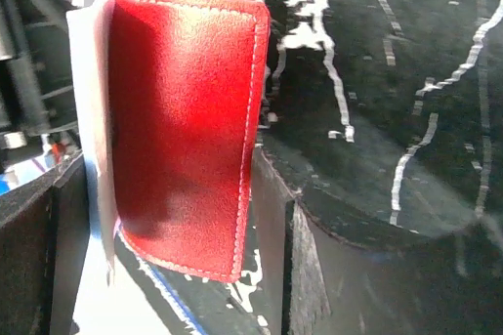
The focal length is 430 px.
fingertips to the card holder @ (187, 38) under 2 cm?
Nope.
